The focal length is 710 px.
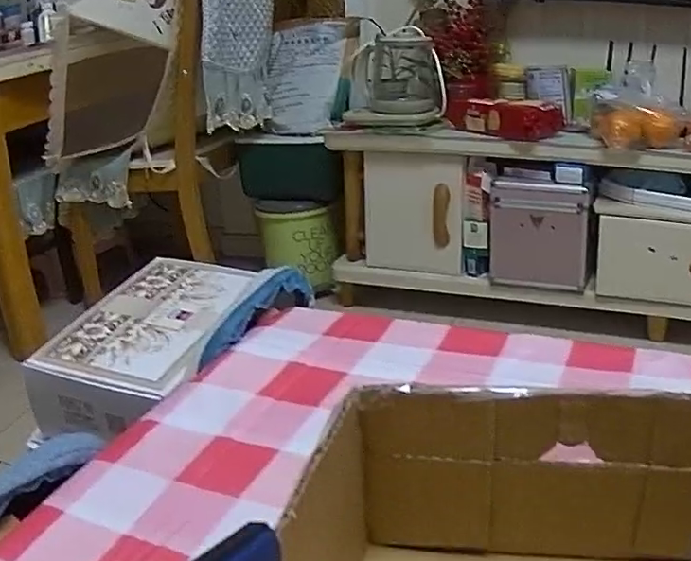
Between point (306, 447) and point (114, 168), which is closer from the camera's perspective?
point (306, 447)

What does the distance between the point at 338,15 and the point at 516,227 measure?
2.656 feet

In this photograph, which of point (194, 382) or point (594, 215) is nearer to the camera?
point (194, 382)

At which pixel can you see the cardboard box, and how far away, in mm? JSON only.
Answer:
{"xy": [571, 462], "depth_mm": 306}

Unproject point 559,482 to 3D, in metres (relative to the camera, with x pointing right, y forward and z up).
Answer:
(0.099, 0.310, -0.094)

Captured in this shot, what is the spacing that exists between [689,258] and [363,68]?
852mm

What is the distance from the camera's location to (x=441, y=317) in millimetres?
1557

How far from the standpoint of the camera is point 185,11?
1.445 meters

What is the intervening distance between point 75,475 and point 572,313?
4.059ft

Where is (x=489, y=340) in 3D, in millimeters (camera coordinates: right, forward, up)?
(118, 570, -49)

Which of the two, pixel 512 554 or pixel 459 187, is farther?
pixel 459 187

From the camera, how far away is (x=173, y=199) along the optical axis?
1683 mm

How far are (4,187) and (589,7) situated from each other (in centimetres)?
140.1

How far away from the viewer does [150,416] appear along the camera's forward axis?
505mm

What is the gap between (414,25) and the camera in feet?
5.345

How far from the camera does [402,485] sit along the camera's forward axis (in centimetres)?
33.3

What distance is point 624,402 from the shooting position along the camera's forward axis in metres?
0.291

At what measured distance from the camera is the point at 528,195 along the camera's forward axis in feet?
4.520
